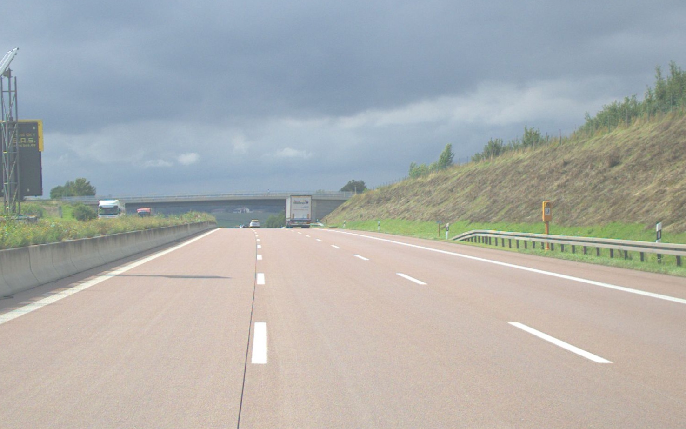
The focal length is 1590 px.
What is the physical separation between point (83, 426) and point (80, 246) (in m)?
28.3

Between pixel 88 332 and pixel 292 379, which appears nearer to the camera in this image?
pixel 292 379

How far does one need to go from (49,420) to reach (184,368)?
3.89 metres

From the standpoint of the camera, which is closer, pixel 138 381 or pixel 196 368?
pixel 138 381

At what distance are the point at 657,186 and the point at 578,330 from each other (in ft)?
182

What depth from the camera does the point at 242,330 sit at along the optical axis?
65.3 feet

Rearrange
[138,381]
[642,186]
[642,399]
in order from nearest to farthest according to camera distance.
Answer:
[642,399]
[138,381]
[642,186]

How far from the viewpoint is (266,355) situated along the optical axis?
16.7 meters

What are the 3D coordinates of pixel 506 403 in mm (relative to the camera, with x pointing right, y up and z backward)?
(1290, -1480, -12573)

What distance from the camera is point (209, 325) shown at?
20.7 m

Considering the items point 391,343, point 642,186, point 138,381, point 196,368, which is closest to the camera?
point 138,381

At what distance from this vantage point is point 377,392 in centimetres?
1337

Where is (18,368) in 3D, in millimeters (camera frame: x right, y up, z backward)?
(-3079, -1449, -15065)

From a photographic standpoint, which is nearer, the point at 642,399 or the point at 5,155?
the point at 642,399

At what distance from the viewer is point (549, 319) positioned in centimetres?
2250

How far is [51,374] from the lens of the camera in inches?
574

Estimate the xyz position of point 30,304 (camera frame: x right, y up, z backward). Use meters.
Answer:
(-4.87, -1.40, -24.78)

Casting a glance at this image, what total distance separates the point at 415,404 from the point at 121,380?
296 centimetres

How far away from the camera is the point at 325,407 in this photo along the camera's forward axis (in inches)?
483

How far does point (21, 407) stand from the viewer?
1215cm

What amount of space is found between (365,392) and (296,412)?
1.47 meters

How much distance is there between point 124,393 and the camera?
13.1 m

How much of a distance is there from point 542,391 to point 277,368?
2.91 metres
